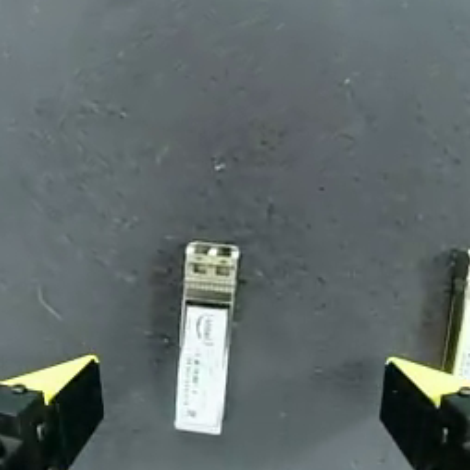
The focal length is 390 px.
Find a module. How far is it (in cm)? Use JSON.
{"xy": [206, 361], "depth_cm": 10.1}
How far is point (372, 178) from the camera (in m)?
0.11
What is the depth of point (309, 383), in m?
0.10
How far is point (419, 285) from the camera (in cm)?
10.7
